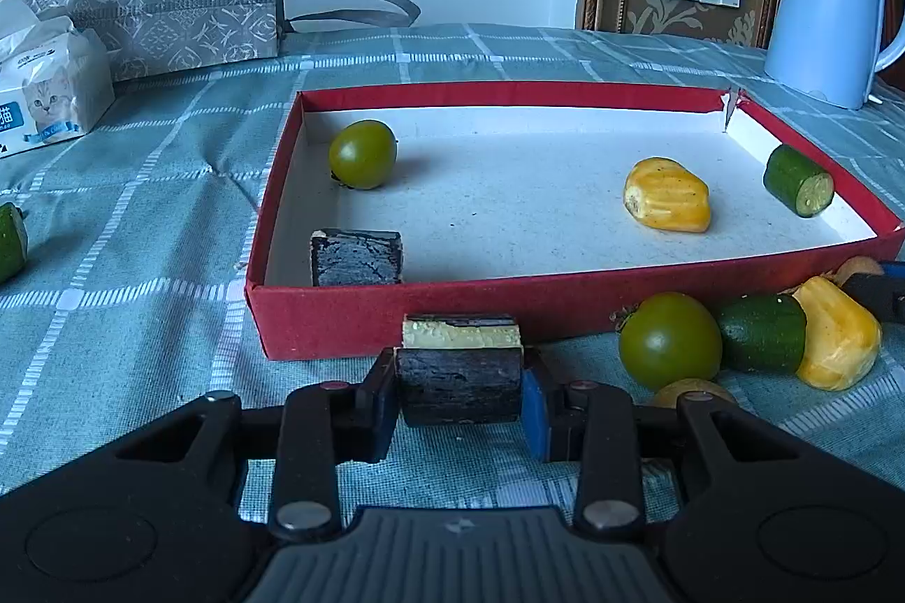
Compared with the green fruit seen at (365, 150), does the dark block seen at (342, 258) have more room between it and the photo's bottom edge? No.
In 'the dark block seen at (342, 258) is ___ the camera than the green fruit seen at (365, 150)', which phrase, closer to or farther from, would make the sentence right? Closer to.
